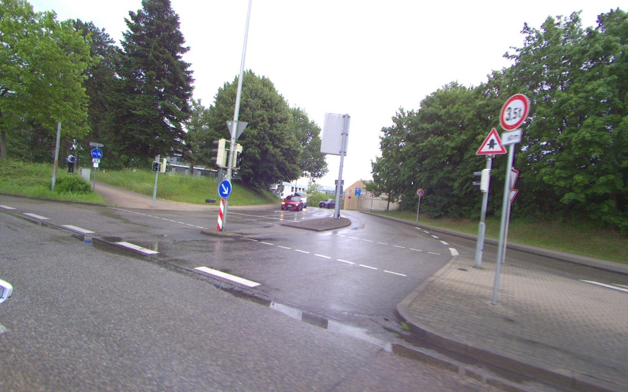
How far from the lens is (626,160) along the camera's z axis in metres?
17.4

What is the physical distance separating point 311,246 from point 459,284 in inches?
197

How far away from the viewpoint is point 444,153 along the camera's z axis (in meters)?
28.5

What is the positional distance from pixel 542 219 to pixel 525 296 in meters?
21.5

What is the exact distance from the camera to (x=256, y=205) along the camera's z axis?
32790 mm

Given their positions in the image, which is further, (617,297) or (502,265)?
(502,265)

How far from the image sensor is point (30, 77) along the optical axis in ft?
65.9

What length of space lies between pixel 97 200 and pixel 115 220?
8251 mm

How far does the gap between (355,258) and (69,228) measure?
803 cm

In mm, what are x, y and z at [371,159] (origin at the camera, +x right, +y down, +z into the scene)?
(8359, -6413, 48016)

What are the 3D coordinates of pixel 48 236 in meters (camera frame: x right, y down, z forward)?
(-6.31, 0.73, 7.63)

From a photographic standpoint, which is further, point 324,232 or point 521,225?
point 521,225

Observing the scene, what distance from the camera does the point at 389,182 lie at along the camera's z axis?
46.7 metres

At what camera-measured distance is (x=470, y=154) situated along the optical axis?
26.2 metres

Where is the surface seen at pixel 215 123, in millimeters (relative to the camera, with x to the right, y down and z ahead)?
(-11062, -8601, 35656)

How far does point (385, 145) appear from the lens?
4275 cm

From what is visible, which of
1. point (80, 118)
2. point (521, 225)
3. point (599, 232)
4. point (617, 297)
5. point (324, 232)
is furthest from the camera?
point (80, 118)

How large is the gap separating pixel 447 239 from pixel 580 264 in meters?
6.03

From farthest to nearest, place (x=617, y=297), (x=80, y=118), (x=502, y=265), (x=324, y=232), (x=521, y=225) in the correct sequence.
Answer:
(x=80, y=118) → (x=521, y=225) → (x=324, y=232) → (x=502, y=265) → (x=617, y=297)

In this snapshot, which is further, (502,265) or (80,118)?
(80,118)

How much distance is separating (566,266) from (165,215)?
17912mm

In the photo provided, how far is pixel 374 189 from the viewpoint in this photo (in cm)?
4978

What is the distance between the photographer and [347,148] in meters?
25.2
